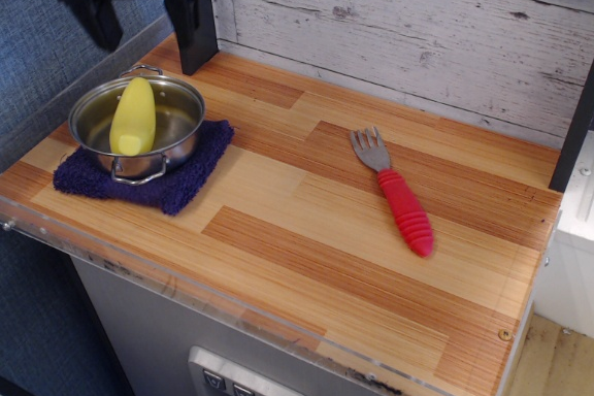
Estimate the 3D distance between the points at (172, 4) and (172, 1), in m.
0.002
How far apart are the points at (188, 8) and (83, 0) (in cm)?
6.7
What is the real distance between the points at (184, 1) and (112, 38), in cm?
7.3
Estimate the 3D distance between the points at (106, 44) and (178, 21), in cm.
5.9
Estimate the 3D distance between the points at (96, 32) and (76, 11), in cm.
1.8
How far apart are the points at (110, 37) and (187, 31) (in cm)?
6.0
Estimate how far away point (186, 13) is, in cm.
40.6
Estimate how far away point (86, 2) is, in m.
0.403
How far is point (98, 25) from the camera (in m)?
0.418
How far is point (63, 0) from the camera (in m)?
0.414
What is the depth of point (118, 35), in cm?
44.8
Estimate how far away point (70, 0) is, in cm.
40.3
